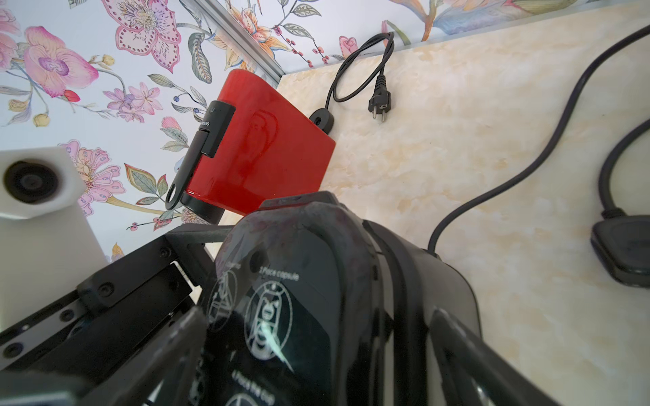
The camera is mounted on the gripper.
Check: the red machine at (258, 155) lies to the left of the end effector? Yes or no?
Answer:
yes
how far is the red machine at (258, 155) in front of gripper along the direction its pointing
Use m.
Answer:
0.269m
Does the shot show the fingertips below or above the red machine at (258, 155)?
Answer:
below
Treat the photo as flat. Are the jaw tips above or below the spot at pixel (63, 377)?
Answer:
above
